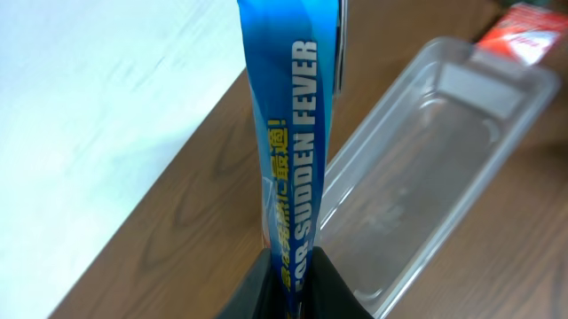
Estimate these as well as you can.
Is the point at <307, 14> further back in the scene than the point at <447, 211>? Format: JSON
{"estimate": false}
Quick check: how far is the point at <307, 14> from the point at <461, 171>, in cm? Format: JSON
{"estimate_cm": 37}
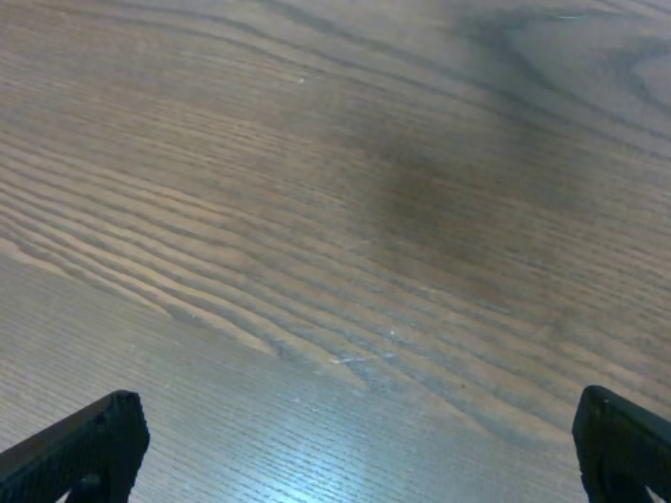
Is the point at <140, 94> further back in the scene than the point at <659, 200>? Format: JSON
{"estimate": true}
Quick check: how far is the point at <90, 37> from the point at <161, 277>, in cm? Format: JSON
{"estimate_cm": 20}
